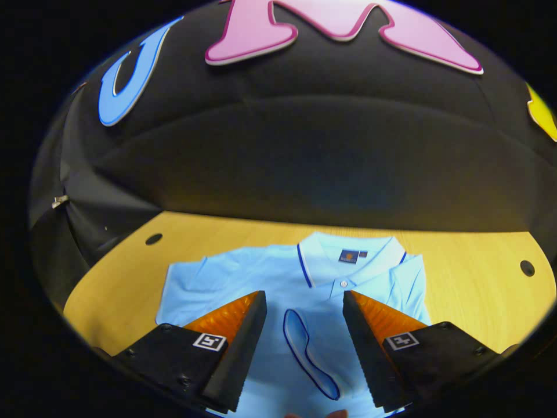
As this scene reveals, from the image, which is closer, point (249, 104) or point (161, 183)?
point (249, 104)

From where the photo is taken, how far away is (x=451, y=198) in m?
0.199

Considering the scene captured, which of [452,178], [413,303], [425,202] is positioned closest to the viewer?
[413,303]

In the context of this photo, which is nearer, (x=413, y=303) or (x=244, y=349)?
(x=244, y=349)

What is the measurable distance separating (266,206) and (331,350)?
27.5 cm

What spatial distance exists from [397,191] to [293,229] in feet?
0.650

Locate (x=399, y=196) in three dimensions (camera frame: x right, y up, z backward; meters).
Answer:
(0.180, 0.023, -0.235)

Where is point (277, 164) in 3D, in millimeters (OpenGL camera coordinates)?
(-3, 72, -257)

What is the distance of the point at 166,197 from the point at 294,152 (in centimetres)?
36.0

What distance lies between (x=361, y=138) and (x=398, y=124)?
52mm

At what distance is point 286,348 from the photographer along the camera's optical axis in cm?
14.0

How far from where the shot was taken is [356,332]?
0.291ft

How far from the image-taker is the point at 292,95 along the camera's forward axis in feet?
0.576

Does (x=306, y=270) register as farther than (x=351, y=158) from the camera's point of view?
Yes

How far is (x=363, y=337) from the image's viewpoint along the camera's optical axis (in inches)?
2.98

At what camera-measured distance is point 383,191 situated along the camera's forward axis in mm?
238

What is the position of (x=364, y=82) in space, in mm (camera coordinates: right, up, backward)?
(85, 157, -139)

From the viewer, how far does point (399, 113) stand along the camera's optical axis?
0.492 ft

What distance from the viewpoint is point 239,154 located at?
0.260 metres

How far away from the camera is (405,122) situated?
15.5 centimetres

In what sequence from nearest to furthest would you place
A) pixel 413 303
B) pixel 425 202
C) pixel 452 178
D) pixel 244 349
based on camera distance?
pixel 244 349, pixel 413 303, pixel 452 178, pixel 425 202

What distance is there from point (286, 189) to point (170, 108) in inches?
9.99

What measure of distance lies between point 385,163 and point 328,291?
201 millimetres
